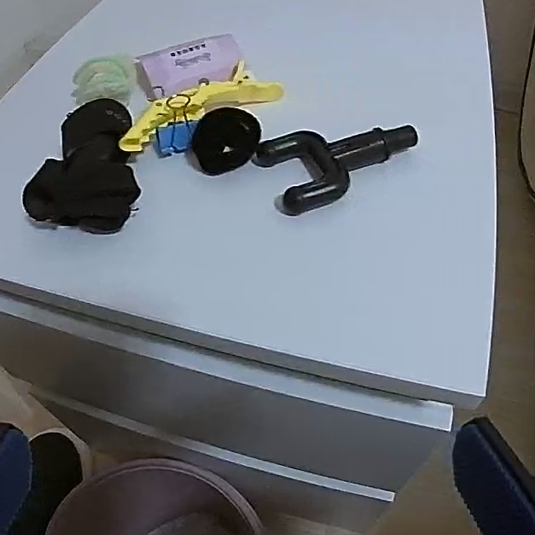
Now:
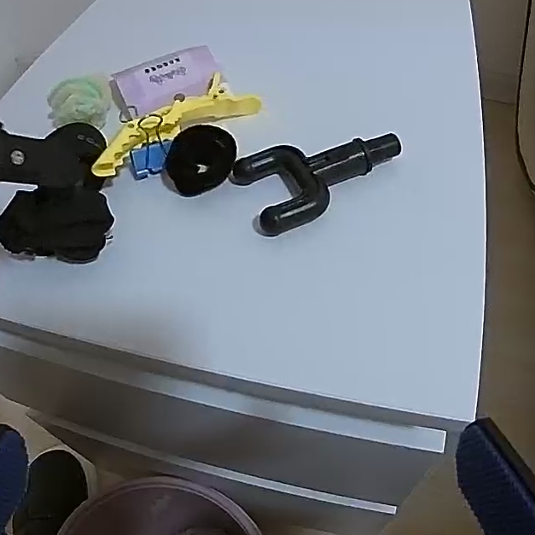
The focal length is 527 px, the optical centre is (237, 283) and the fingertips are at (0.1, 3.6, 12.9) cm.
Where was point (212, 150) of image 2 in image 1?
[237, 132]
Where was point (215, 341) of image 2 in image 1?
[233, 313]
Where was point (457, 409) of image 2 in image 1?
[466, 383]
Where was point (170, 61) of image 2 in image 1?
[195, 46]
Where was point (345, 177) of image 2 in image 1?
[364, 164]
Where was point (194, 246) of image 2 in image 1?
[216, 222]
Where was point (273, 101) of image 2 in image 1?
[295, 89]
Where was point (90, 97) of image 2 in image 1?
[116, 76]
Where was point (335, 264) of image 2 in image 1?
[352, 245]
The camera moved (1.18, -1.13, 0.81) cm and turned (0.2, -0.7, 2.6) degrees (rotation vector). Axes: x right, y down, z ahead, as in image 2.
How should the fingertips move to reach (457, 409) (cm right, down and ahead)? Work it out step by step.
In image 1: (466, 383)
Lens distortion: too large to triangulate
Estimated depth ≈ 18.6 cm
Right of the camera ≈ 8.5 cm
Down from the camera ≈ 4.8 cm
From the fingertips = (right, down, depth) − fingertips = (8.5, 4.8, 18.6) − (0.1, 3.6, 12.9) = (8.4, 1.2, 5.7) cm
Between the fingers? no
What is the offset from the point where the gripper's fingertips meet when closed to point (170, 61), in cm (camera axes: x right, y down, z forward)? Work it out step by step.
In image 1: (195, 46)
Lens distortion: significant, but it mostly cancels in the depth
Corrected for the turn = (195, 46) rotated by (-0.2, 0.7, -2.6) degrees = (191, 50)
Disparity in x = 191 − 170 = 21 px
Pixels from centre = 191 − 237 = -46 px
Depth = (focal length × move right − pixels from centre × move ahead) / disparity = (527 × 1.18 − (-46) × 0.81) / 21 = (621.86 − (-37.26)) / 21 = 659.12 / 21 = 31.4 cm
Right of the camera ≈ -4.3 cm
Down from the camera ≈ -14.2 cm
From the fingertips = (right, down, depth) − fingertips = (-4.3, -14.2, 31.4) − (0.1, 3.6, 12.9) = (-4.4, -17.8, 18.5) cm
Between the fingers? no
